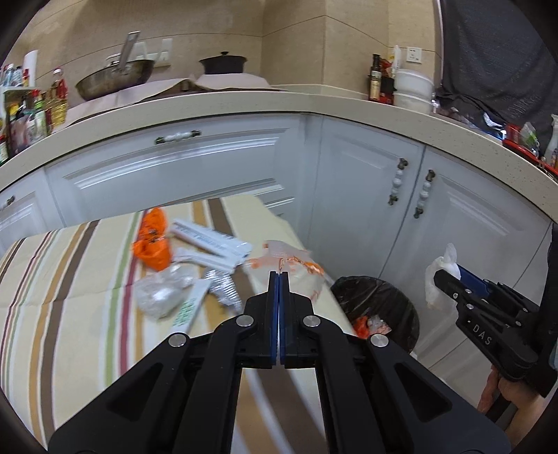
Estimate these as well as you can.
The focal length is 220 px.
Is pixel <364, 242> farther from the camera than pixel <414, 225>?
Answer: Yes
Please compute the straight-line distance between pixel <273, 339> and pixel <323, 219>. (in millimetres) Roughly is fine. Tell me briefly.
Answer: Around 712 mm, point to point.
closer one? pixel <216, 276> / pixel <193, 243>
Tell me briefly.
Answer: It's pixel <216, 276>.
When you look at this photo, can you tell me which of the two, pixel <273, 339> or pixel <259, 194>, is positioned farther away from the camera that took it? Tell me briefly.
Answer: Pixel <259, 194> is further.
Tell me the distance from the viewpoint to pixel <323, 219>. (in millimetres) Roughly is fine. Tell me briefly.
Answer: Pixel <323, 219> sits about 764 mm away.
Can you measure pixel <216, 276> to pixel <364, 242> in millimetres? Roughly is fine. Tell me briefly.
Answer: Somewhere around 502 mm.
